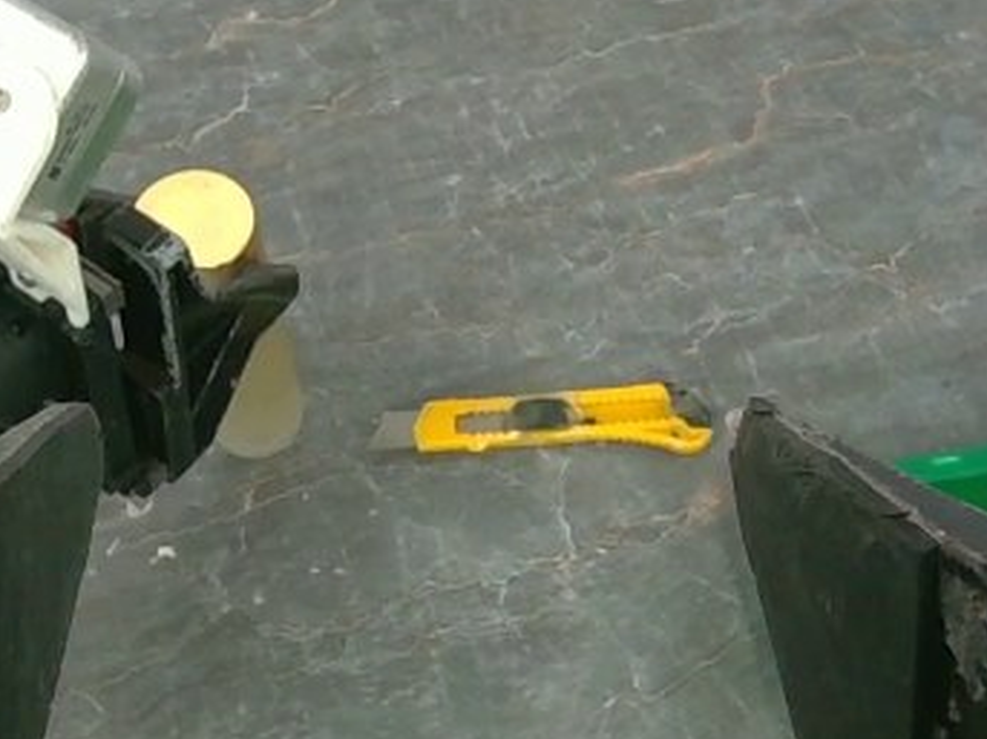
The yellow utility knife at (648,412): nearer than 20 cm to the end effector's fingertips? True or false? False.
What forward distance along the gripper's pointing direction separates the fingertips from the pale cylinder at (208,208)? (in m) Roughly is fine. 0.17 m.
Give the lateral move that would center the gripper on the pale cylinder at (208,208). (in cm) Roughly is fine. 7 cm to the left.
